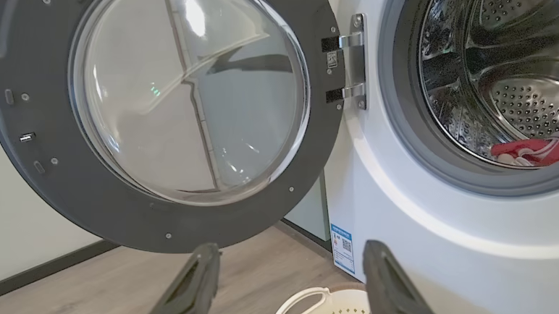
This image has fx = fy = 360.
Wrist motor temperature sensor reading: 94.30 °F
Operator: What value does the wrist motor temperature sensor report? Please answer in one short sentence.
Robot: The wrist motor temperature sensor reports 94.30 °F.
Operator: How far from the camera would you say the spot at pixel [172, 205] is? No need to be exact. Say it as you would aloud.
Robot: forty-nine centimetres
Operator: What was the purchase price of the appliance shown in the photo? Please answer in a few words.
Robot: Cannot tell from the photo
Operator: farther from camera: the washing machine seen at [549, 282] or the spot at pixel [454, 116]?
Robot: the spot at pixel [454, 116]
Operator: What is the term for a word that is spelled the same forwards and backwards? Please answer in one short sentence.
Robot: Such a word is called a palindrome.
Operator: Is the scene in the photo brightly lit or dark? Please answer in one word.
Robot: Bright
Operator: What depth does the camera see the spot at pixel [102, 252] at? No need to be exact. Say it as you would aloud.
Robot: one hundred eight centimetres
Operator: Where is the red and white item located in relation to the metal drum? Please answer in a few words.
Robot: Inside the metal drum
